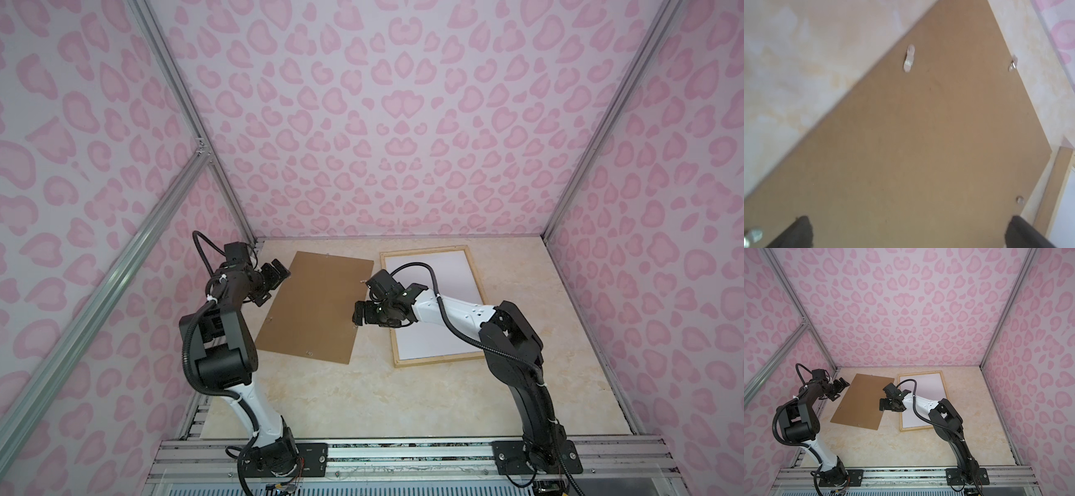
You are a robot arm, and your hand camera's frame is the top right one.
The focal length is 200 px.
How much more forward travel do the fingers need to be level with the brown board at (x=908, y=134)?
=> It's 10.5 centimeters.
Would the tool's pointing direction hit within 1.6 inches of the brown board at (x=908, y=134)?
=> Yes.
